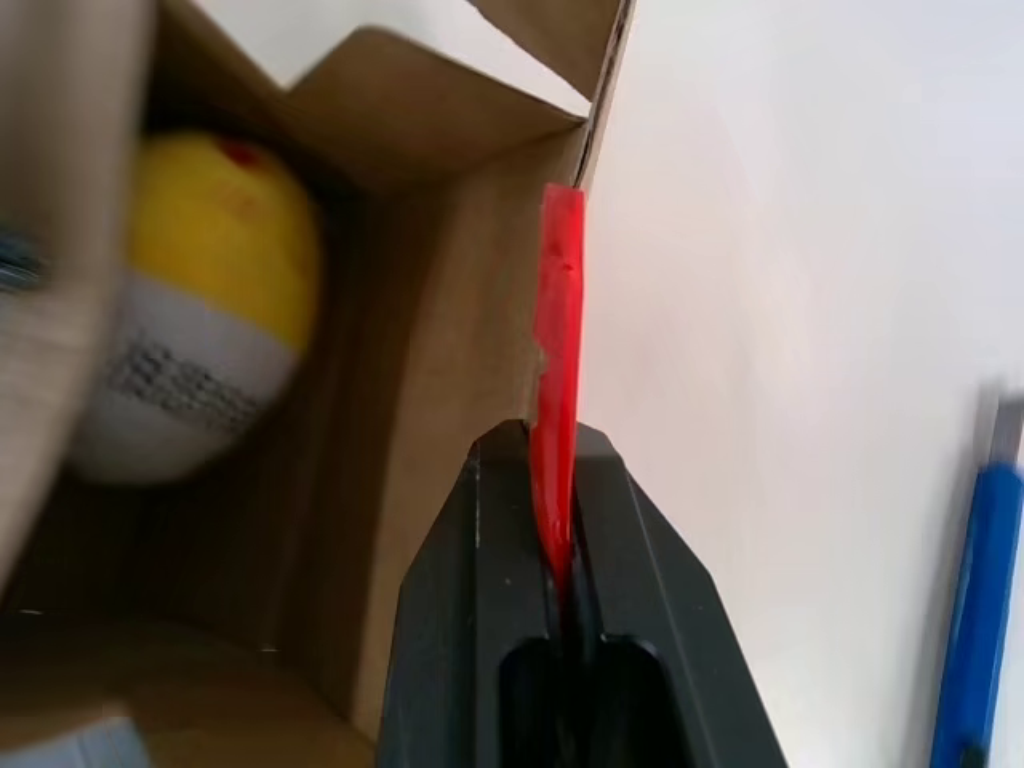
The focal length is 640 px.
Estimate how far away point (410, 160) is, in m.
0.14
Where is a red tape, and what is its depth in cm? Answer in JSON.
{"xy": [560, 320], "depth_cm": 6.9}
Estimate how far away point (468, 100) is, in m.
0.13
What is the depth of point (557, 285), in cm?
7.0
